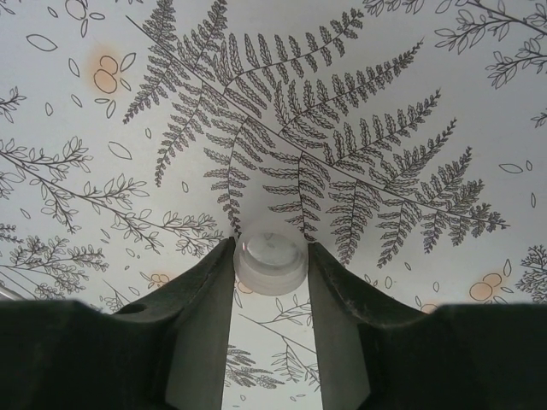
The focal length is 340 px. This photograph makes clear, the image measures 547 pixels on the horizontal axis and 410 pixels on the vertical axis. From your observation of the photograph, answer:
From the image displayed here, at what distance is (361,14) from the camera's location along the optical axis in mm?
109

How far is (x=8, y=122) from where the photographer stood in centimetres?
13.5

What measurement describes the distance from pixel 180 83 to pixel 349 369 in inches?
4.27

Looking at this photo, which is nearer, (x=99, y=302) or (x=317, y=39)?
(x=317, y=39)

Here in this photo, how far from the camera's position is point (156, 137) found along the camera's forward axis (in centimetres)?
13.3

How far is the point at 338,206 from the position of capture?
5.53 inches

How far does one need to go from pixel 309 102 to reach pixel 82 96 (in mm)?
87

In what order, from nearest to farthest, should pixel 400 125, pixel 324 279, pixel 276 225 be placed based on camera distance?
1. pixel 324 279
2. pixel 400 125
3. pixel 276 225

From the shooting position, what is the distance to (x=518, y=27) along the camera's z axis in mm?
108

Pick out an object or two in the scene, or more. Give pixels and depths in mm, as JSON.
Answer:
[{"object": "small white bottle cap", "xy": [271, 257], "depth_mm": 152}]

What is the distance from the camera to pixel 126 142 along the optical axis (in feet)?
0.44

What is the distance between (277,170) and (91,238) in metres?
0.10

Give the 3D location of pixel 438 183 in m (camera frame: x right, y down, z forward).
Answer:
(0.065, -0.008, 0.133)

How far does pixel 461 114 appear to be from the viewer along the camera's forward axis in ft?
0.40

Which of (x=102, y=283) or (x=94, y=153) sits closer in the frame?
(x=94, y=153)

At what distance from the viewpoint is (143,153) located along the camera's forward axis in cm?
13.7

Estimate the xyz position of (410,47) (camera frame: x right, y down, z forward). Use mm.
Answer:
(46, -53, 113)

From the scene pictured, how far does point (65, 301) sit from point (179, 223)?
0.384 feet
